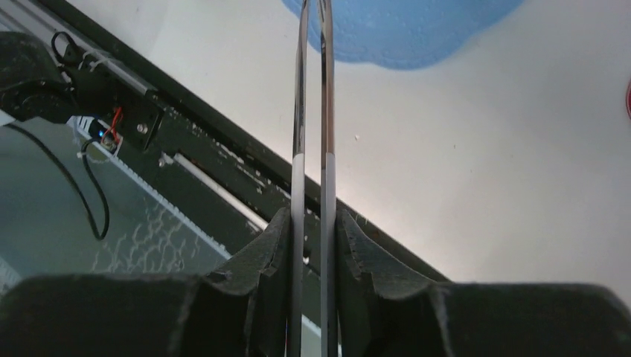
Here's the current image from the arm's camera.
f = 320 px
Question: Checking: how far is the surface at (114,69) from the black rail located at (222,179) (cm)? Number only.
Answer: 22.8

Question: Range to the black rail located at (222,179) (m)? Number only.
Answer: 0.419

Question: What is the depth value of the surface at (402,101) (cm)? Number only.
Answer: 33.3

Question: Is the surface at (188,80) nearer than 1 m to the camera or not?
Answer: Yes.

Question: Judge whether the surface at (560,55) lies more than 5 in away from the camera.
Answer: Yes.

